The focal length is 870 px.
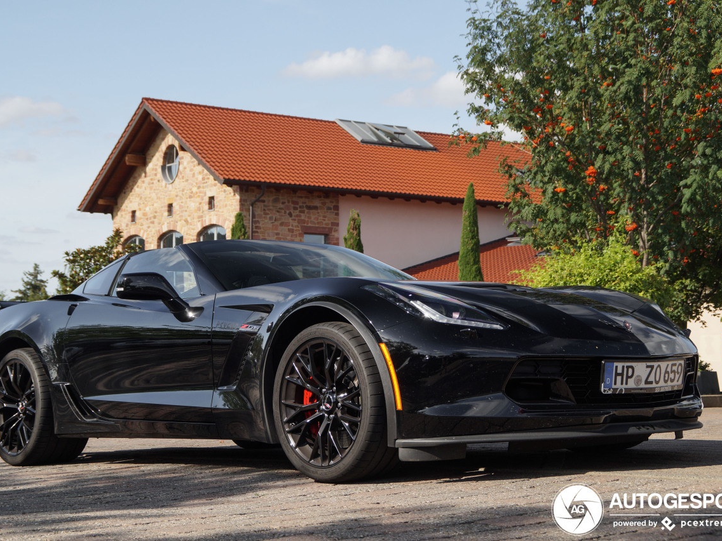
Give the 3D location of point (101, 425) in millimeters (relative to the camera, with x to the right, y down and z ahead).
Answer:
(-1610, 964, 5335)

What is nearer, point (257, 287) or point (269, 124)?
point (257, 287)

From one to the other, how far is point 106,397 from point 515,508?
117 inches

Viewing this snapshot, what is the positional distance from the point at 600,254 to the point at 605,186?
141 centimetres

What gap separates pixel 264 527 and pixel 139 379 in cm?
219

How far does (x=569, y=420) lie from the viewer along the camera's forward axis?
385 centimetres

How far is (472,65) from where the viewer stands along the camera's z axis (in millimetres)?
15756

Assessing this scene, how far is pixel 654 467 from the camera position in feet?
13.9

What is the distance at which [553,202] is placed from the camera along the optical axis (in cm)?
1546

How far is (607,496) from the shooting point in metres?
3.34

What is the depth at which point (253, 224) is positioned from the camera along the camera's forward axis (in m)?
25.3

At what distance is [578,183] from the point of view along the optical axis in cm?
1507

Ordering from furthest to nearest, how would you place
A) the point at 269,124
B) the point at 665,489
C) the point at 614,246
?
the point at 269,124
the point at 614,246
the point at 665,489

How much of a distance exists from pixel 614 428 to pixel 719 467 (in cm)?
69

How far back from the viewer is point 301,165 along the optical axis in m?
27.0

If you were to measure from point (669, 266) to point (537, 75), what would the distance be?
13.7 feet

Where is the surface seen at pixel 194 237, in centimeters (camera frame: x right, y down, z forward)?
(-525, -105, 2723)

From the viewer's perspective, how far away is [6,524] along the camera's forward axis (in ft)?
11.2

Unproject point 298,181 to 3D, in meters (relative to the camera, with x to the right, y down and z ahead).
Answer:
(-1.87, -2.66, 25.80)

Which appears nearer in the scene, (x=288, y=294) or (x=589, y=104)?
(x=288, y=294)

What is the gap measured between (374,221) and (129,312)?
22.5 meters

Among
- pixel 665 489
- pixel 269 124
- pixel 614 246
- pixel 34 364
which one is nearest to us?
pixel 665 489

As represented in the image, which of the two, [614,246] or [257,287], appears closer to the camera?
[257,287]
